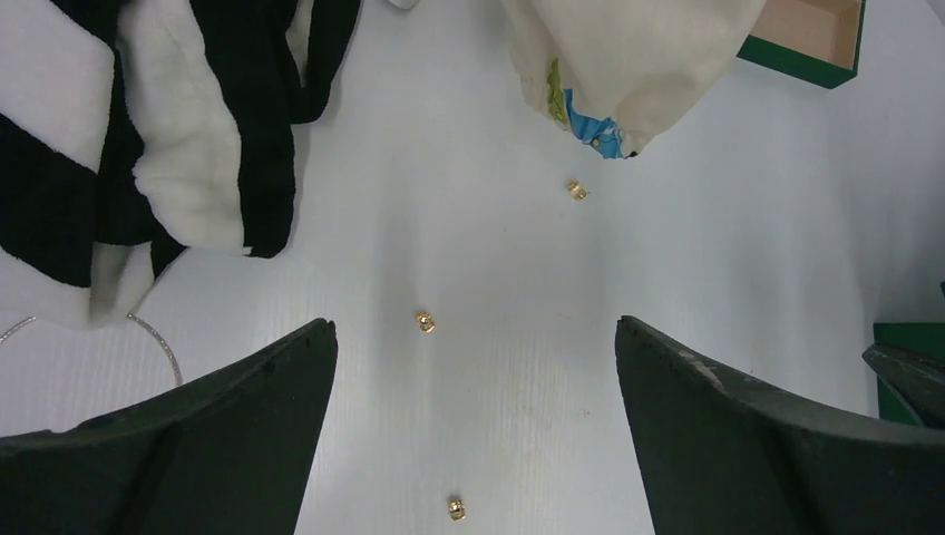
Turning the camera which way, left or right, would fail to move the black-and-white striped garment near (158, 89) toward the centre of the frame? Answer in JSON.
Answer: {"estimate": "right"}
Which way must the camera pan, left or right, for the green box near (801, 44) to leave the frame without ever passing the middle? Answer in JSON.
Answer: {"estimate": "left"}
